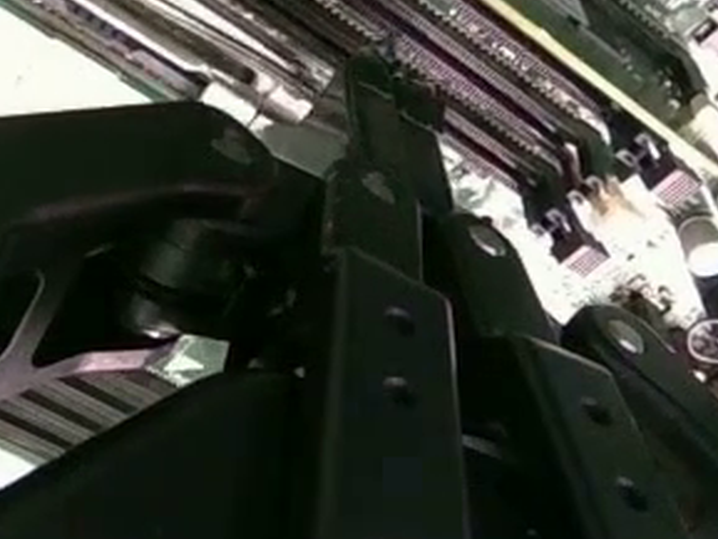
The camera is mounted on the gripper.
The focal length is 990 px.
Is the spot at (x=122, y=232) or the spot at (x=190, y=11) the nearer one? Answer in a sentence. That's the spot at (x=122, y=232).
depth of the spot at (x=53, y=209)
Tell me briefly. About 3.5 inches.
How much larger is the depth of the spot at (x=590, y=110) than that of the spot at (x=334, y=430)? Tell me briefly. Just about 3.6 inches.
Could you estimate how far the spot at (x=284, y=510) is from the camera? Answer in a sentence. I'd say 2.9 inches.
